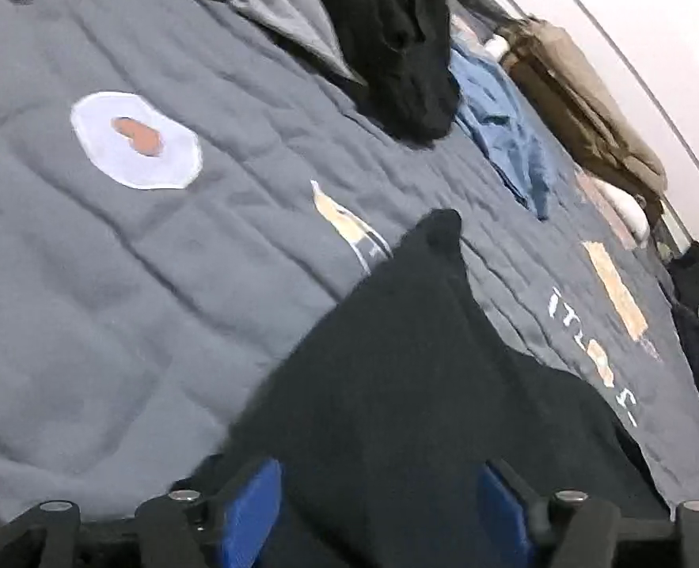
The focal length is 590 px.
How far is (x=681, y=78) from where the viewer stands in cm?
157.2

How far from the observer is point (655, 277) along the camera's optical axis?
4.902 feet

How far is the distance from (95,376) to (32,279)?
41 mm

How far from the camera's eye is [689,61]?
154.6 cm

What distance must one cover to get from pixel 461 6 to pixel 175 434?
1.622 metres

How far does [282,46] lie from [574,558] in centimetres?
45.4

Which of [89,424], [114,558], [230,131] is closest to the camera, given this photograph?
[114,558]

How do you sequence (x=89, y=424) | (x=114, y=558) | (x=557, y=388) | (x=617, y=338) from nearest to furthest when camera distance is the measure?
(x=114, y=558), (x=89, y=424), (x=557, y=388), (x=617, y=338)

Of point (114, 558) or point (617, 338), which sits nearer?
point (114, 558)

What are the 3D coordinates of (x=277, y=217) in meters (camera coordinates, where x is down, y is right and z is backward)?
(-0.036, -0.039, -0.317)

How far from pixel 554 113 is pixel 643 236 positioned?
1.447ft

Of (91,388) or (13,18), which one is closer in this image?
(91,388)

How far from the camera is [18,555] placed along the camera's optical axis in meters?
0.079

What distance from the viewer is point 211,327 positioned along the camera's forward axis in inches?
9.54

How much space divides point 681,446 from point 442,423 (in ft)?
2.182

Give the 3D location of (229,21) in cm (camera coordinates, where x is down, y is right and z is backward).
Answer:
(-19.9, -9.1, -41.0)

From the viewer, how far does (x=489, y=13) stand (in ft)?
5.096

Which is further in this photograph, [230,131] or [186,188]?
[230,131]

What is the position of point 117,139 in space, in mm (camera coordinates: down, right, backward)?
(-68, -107, -254)

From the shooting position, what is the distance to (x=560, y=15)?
5.306ft

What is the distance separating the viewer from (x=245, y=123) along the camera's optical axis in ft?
1.140

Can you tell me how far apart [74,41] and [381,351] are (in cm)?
22.6

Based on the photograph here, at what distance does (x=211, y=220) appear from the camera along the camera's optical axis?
0.904 feet
